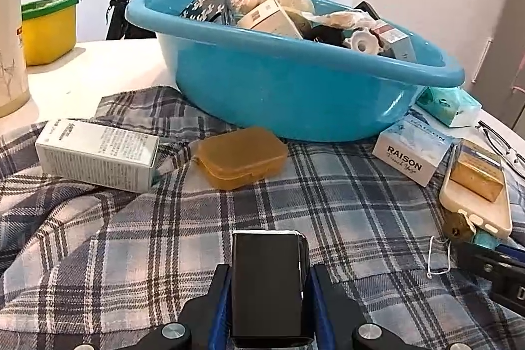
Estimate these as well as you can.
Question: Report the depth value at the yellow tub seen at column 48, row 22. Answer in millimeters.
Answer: 286 mm

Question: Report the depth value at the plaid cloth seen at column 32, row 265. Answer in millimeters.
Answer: 126 mm

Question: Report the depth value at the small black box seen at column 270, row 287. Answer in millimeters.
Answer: 102 mm

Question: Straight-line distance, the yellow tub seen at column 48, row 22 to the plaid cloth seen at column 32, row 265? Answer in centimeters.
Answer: 36 cm

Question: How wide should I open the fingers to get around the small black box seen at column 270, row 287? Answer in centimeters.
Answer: 3 cm

